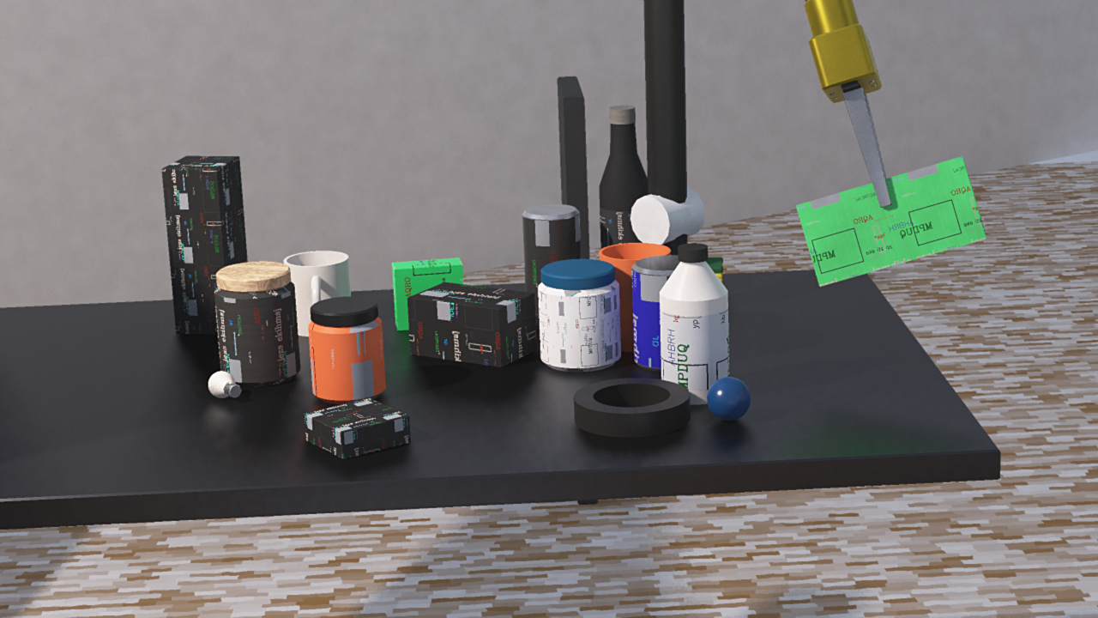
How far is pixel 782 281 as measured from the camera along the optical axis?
2.578 m

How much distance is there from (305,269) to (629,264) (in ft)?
1.253

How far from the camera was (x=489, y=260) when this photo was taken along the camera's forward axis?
19.537ft

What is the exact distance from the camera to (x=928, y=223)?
7.155 feet

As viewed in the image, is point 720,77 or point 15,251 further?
point 720,77

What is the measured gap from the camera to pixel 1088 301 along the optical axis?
17.727ft

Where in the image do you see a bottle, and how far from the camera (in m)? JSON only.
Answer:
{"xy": [694, 324], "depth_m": 2.106}

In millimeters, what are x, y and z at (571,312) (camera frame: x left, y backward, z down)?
(-24, -2227, 3)

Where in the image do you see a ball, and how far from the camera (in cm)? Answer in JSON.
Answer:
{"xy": [728, 398], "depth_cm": 205.1}

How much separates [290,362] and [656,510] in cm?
193.7

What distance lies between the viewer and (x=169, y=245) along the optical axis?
242.3cm

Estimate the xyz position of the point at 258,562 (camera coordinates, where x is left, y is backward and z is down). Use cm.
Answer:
(53.5, -391.4, 46.7)

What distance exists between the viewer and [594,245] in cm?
614.4

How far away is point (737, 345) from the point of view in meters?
2.322

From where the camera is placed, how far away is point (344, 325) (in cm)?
214.7

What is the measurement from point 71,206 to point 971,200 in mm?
3475

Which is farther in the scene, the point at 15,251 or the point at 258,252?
the point at 258,252

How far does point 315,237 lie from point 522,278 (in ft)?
1.953

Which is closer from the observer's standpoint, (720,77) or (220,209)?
(220,209)
